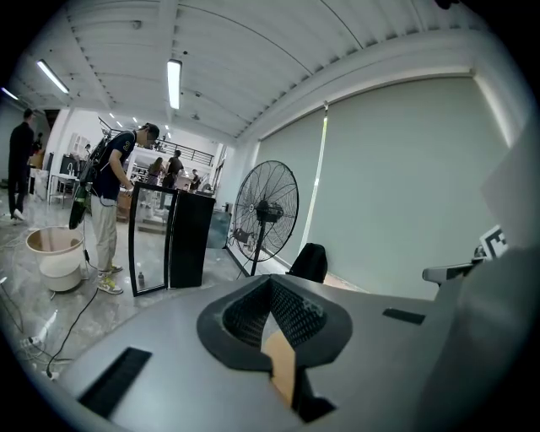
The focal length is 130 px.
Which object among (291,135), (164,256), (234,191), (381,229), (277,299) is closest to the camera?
(277,299)

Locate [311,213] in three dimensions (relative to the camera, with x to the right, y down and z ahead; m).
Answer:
(0.460, -0.008, 1.306)

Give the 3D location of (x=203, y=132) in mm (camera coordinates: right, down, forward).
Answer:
(-1806, -2302, 3010)

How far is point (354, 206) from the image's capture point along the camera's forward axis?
94.3cm

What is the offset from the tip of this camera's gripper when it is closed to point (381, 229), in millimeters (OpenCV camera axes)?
(813, 63, 631)

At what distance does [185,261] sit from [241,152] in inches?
111.48

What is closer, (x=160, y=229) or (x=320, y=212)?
(x=160, y=229)

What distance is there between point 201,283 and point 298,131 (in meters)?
2.423

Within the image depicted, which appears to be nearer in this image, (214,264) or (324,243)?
(324,243)

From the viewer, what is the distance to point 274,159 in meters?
2.082

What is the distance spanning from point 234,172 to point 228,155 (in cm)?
103.9

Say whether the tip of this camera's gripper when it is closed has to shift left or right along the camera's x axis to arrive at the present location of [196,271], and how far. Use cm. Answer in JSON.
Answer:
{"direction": "left", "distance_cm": 78.2}

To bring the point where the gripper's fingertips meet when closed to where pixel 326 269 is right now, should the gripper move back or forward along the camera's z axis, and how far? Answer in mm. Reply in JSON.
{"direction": "forward", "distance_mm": 856}

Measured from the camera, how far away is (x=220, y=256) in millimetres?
2275

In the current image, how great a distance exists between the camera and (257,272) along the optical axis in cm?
152.6

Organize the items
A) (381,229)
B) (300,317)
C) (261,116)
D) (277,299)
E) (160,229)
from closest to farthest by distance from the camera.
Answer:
1. (300,317)
2. (277,299)
3. (381,229)
4. (160,229)
5. (261,116)

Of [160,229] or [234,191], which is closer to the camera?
[160,229]

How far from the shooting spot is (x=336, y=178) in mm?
1121

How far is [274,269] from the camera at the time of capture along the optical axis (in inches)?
54.66

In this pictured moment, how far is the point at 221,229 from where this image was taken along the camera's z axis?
2569 millimetres

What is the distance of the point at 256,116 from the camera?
7.823 ft

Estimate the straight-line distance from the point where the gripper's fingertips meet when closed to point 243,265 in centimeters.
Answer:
197.6

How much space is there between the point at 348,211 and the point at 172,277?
1.785 metres

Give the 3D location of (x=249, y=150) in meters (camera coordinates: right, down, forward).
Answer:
(-0.436, -1.472, 2.774)

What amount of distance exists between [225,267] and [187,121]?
376.9 centimetres

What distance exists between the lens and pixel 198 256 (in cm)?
120.8

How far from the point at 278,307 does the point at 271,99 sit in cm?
269.1
